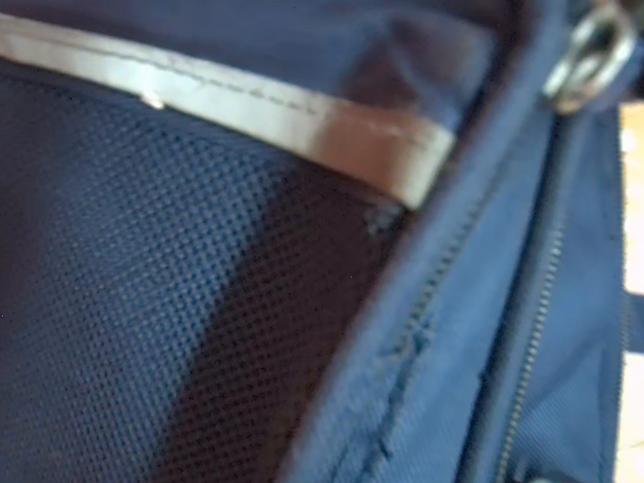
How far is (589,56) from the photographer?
6.8cm

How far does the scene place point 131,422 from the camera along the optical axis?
8.8cm

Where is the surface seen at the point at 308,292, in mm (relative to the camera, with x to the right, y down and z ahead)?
(-2, 7, 76)

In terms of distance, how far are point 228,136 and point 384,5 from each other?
0.028m

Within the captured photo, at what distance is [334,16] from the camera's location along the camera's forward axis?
7.1 centimetres

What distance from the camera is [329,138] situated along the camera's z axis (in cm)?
7.3

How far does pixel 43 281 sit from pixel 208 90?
5.0 cm

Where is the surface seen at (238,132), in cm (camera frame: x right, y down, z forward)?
(-1.3, -1.6, 7.8)

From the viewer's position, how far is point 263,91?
2.96 inches

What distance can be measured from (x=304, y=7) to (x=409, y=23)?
0.015 meters

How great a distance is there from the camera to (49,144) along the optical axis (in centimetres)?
8.9

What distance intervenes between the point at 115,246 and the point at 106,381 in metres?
0.024

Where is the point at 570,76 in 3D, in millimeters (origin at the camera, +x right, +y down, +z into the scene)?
(30, -19, 68)

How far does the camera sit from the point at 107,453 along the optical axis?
89mm

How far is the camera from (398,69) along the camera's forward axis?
0.067 meters

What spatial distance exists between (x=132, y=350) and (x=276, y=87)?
0.050m

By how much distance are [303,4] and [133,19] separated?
0.030 metres

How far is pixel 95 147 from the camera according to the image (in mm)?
86
